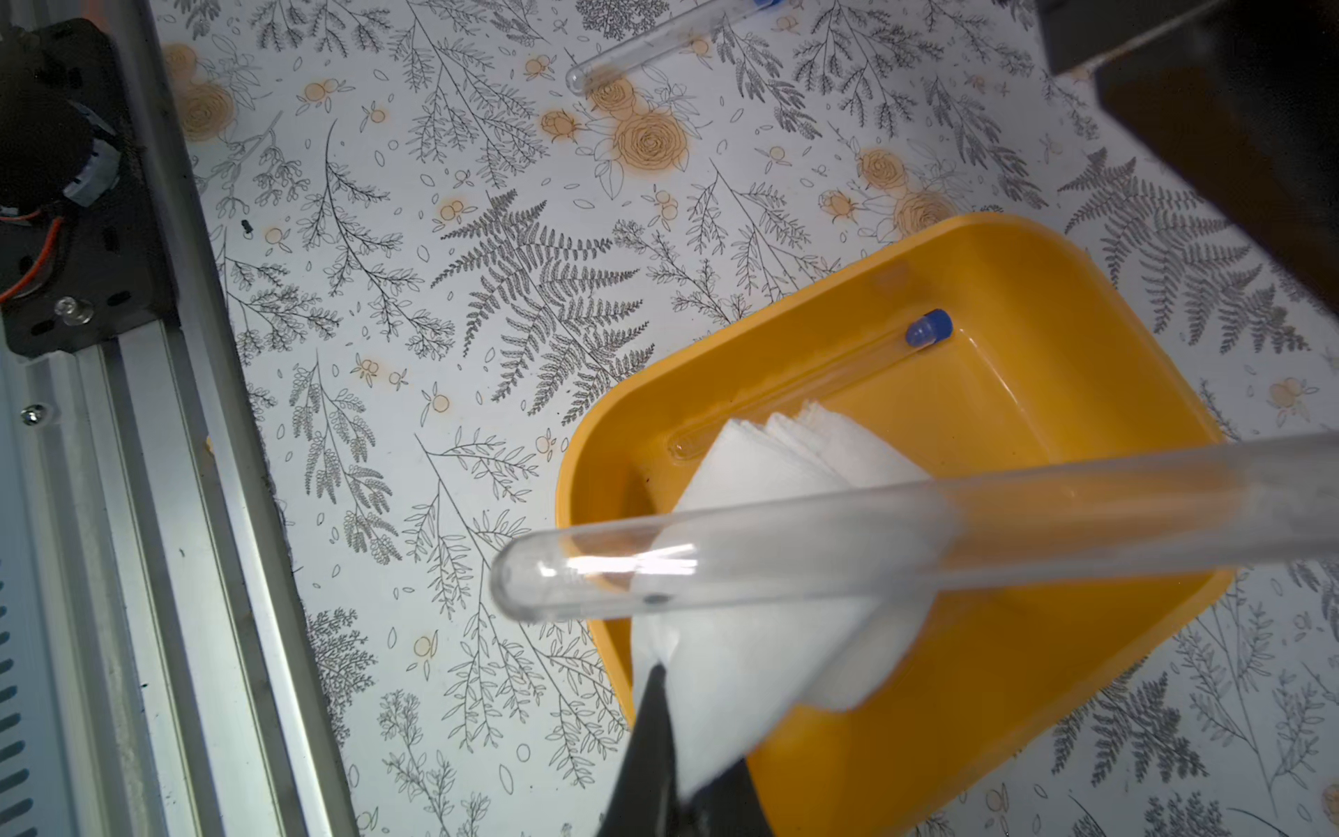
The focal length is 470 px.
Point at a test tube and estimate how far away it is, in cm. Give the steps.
Location: (876, 356)
Edge pixels: (670, 452), (951, 320)
Apparent size = sqrt((951 - 670)^2 + (452 - 320)^2) = 310 px
Physical size ≈ 16.1 cm
Depth = focal length * physical size / apparent size = 470 * 16.1 / 310 = 24.4 cm
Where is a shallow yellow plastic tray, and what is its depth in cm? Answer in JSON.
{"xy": [1053, 381], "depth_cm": 22.9}
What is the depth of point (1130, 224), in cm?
28.5
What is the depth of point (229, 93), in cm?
27.9
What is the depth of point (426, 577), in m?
0.22
